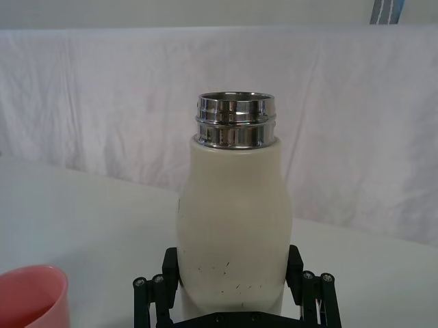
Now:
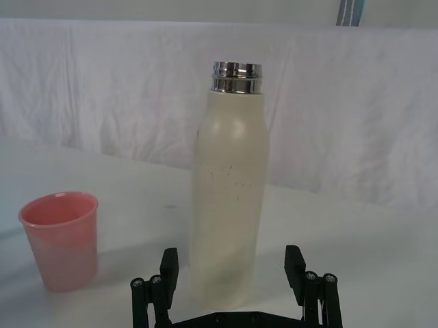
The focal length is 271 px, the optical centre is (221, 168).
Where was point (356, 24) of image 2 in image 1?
[395, 22]
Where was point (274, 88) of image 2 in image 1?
[299, 102]
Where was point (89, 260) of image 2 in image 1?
out of view
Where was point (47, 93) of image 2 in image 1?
[49, 108]
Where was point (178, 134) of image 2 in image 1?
[188, 154]
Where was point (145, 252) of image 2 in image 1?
out of view
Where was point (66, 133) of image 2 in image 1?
[69, 151]
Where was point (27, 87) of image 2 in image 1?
[28, 103]
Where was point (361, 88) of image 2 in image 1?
[409, 101]
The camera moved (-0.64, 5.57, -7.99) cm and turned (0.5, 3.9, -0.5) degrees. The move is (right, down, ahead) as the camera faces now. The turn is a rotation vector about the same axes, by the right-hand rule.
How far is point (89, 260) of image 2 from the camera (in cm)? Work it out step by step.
Same point in image 1: out of view, so can't triangulate
Estimated depth ≈ 27.6 cm
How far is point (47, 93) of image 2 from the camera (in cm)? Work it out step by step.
Same point in image 1: (49, 108)
Lens distortion: small
Corrected for the turn = (49, 108) rotated by (-0.5, -3.9, 0.5) degrees = (23, 106)
Shift in x = 23 - 47 = -24 px
Pixels from centre = 23 - 221 = -198 px
Depth = (focal length * move right - pixels from centre * move ahead) / shift = (271 * (-0.64) - (-198) * (-7.99)) / (-24) = (-173.44 - 1582.02) / (-24) = -1755.46 / (-24) = 73.1 cm
